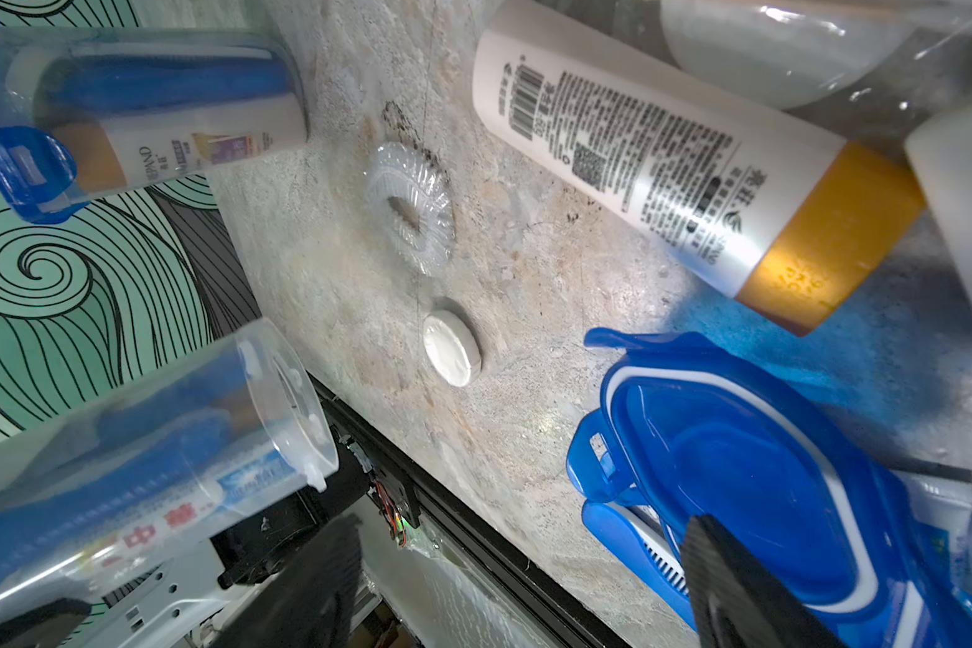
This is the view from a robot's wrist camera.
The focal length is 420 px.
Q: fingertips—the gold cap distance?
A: roughly 9.1 cm
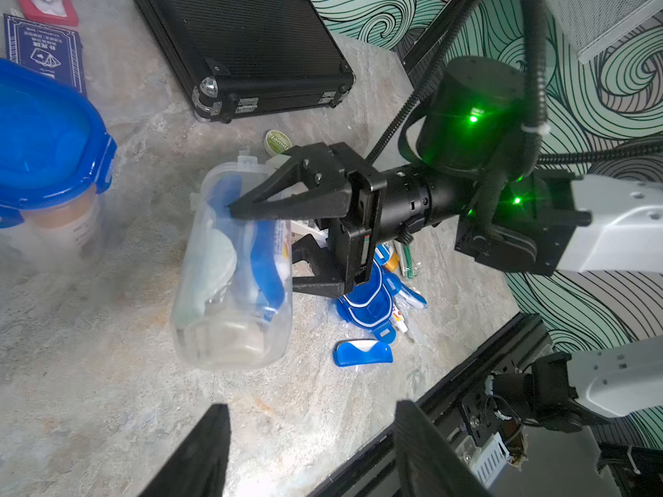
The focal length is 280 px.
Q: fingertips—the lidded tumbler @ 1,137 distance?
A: roughly 20.3 cm
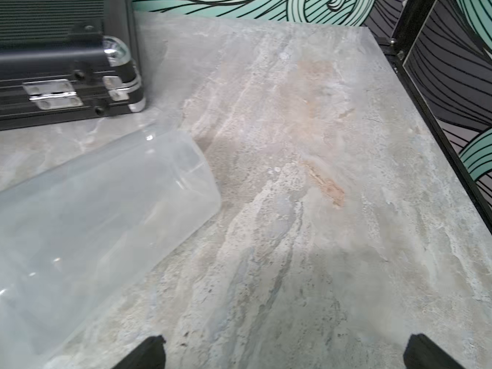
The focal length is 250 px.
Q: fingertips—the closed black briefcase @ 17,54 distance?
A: roughly 27.7 cm
